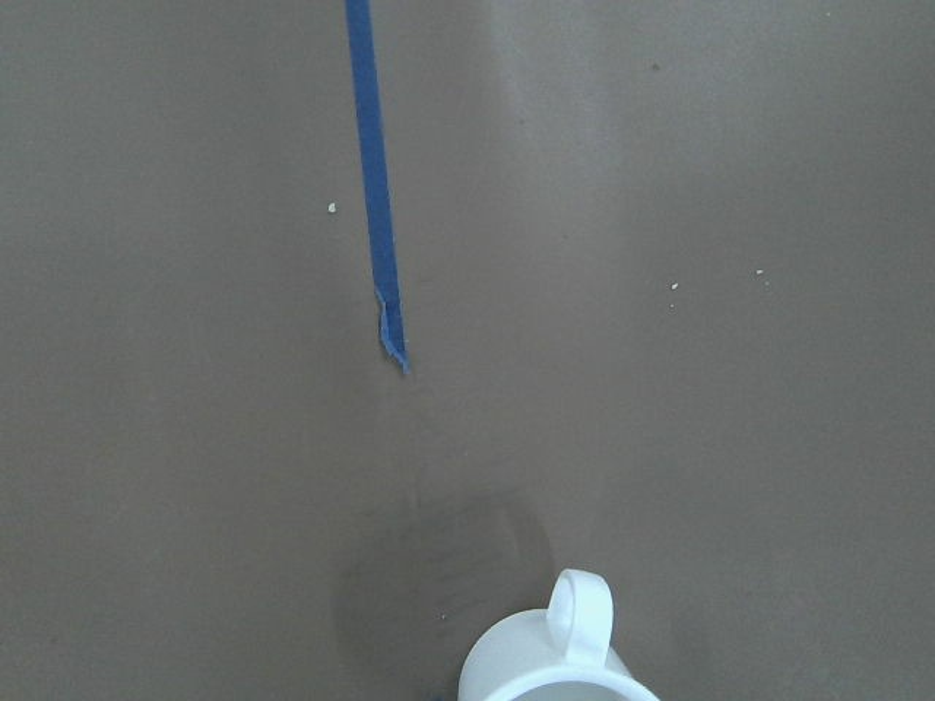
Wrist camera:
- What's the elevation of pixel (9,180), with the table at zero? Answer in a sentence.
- Relative to the table, the height of pixel (9,180) is 0 mm.
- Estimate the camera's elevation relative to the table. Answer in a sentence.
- The camera is 265 mm above the table.
